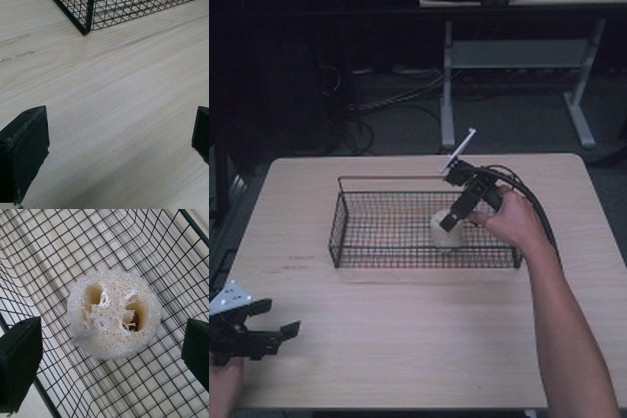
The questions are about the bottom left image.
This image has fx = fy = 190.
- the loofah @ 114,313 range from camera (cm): 12.0
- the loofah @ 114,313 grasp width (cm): 5.9
